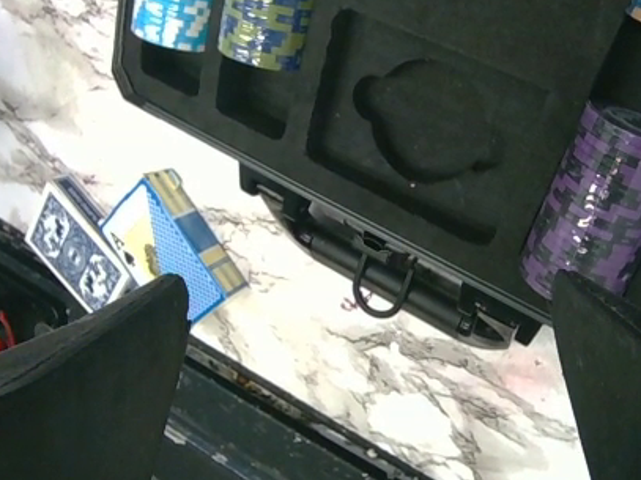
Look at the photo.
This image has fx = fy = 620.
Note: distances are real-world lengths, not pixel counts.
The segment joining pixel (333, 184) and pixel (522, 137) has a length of 8cm.
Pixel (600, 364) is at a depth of 11cm.
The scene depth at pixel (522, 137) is 23cm.
